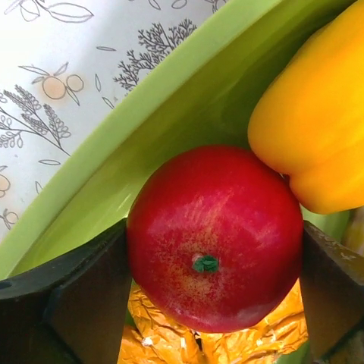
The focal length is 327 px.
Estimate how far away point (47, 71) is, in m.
0.160
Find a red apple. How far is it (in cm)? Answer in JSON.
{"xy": [214, 239], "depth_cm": 10.8}
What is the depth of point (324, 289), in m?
0.089
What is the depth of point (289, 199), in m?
0.120
